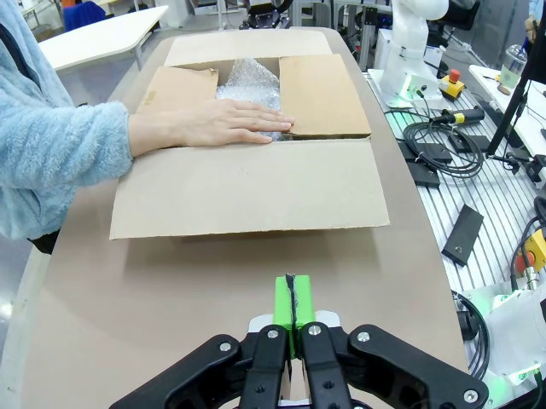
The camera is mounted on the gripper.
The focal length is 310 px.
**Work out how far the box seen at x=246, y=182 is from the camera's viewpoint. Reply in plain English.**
Estimated at 358 mm.

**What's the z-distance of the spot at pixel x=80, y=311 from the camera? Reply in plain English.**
Approximately 351 mm.

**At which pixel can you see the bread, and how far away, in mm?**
I don't see any bread in this image.

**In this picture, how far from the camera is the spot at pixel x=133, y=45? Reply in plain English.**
Somewhere near 929 mm.

